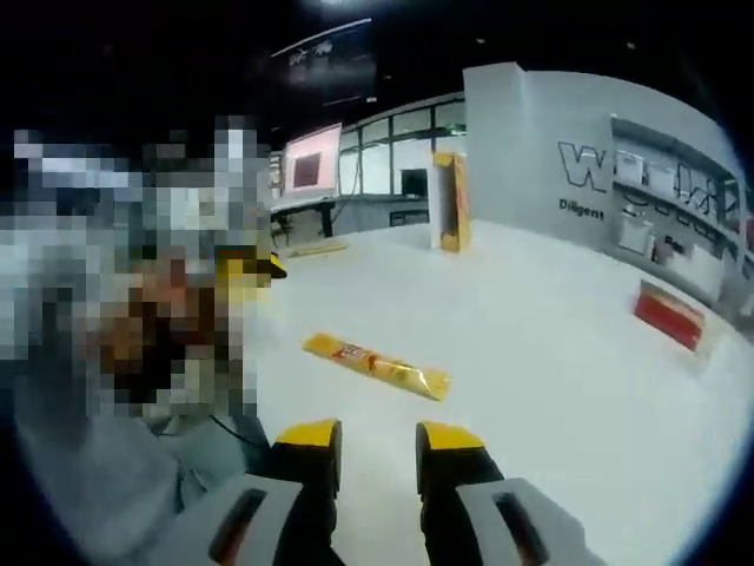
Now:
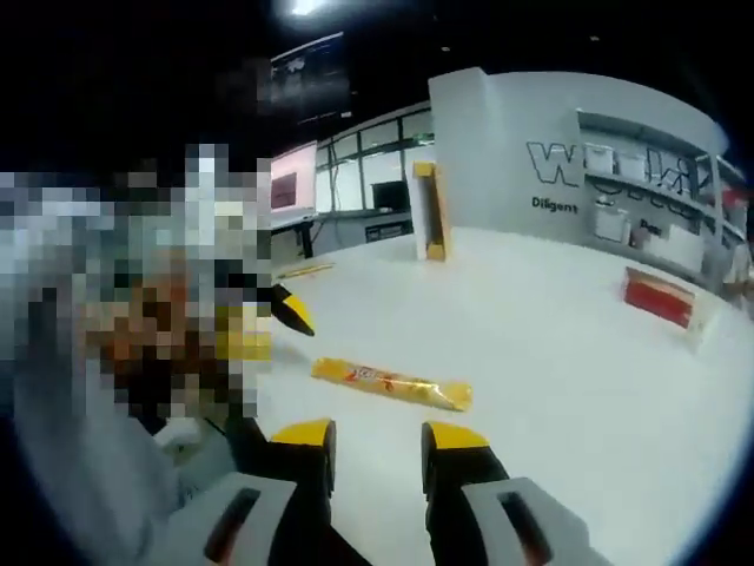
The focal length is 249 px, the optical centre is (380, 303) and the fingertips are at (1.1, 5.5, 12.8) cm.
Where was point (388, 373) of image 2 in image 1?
[373, 353]
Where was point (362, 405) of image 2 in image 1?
[345, 383]
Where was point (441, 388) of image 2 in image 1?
[424, 375]
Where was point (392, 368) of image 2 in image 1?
[380, 350]
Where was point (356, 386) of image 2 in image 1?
[341, 362]
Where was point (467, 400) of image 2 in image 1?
[442, 388]
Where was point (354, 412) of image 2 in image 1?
[335, 386]
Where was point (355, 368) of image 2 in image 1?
[344, 345]
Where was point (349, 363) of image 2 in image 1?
[339, 340]
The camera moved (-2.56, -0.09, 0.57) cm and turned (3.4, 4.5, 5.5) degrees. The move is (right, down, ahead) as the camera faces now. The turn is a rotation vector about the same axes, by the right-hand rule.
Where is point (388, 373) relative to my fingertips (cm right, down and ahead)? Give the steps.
Same point in image 1: (373, 353)
Lens distortion: small
With the camera's turn undone = (373, 353) rotated by (-3.4, -4.5, -5.5) degrees = (359, 370)
Disparity in x = 359 - 388 = -29 px
Pixels from centre = 359 - 380 = -21 px
Depth = (focal length × move right - pixels from centre × move ahead) / disparity = (249 × (-2.56) - (-21) × 0.57) / (-29) = (-637.44 - (-11.97)) / (-29) = -625.47 / (-29) = 21.6 cm
Right of the camera = (x - centre x) × depth / focal length = (388 - 380) × 21.6 / 249 = 0.7 cm
Down from the camera = (y - centre y) × depth / focal length = (373 - 303) × 21.6 / 249 = 6.1 cm
From the fingertips = (right, down, depth) - fingertips = (0.7, 6.1, 21.6) - (1.1, 5.5, 12.8) = (-0.4, 0.6, 8.8) cm
Between the fingers? no
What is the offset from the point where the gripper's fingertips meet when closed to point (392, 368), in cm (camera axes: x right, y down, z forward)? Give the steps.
Same point in image 1: (380, 350)
Lens distortion: small
With the camera's turn undone = (380, 350) rotated by (-3.4, -4.5, -5.5) degrees = (366, 366)
Disparity in x = 366 - 392 = -26 px
Pixels from centre = 366 - 380 = -14 px
Depth = (focal length × move right - pixels from centre × move ahead) / disparity = (249 × (-2.56) - (-14) × 0.57) / (-26) = (-637.44 - (-7.98)) / (-26) = -629.46 / (-26) = 24.2 cm
Right of the camera ≈ 1.2 cm
Down from the camera ≈ 6.5 cm
From the fingertips = (right, down, depth) - fingertips = (1.2, 6.5, 24.2) - (1.1, 5.5, 12.8) = (0.1, 1.0, 11.4) cm
Between the fingers? no
